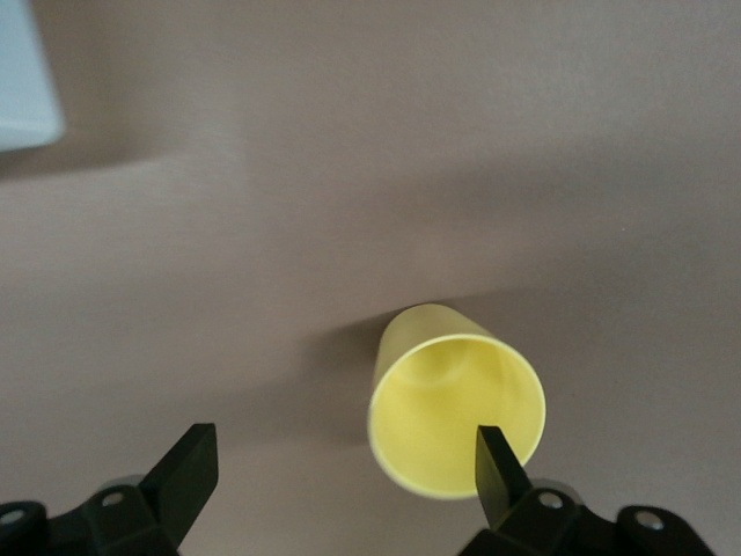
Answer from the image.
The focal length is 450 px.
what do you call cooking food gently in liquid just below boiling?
Simmering
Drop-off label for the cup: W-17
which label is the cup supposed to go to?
W-17
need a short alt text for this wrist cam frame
A yellow cup on a plain grey-brown surface with black gripper fingers at the bottom edge.
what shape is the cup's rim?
The rim is round.
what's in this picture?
A gripper camera view of a yellow cup on a plain grey-brown surface, with two black gripper fingers in the foreground and part of a pale blue object in the top left corner.
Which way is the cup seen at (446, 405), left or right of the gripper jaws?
right
